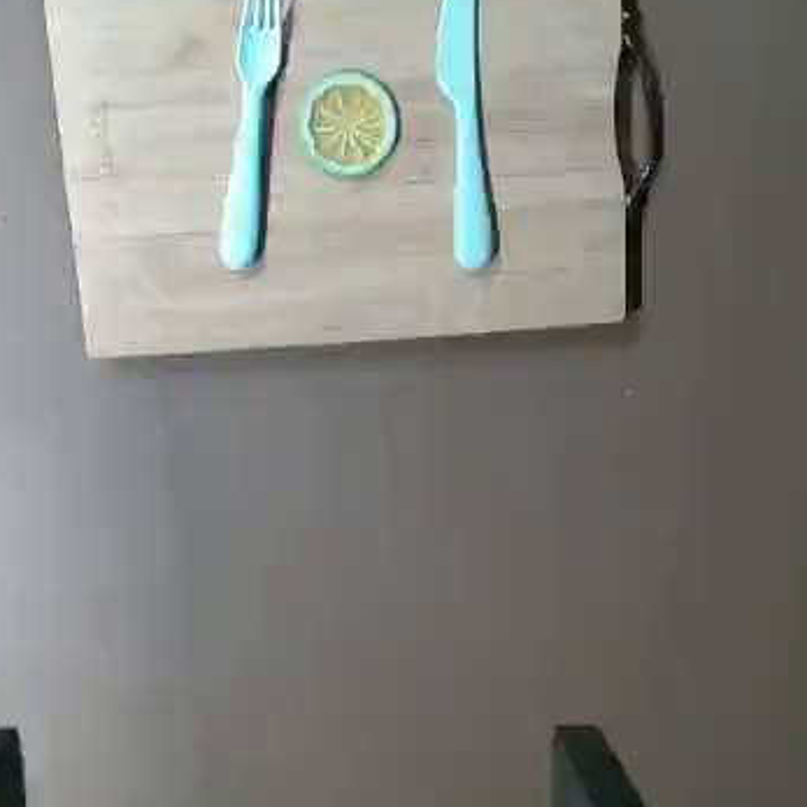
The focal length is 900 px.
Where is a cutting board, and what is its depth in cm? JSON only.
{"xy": [345, 289], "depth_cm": 55.2}
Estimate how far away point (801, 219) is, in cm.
54.0
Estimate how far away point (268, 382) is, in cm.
57.6
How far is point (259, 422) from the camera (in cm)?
58.2
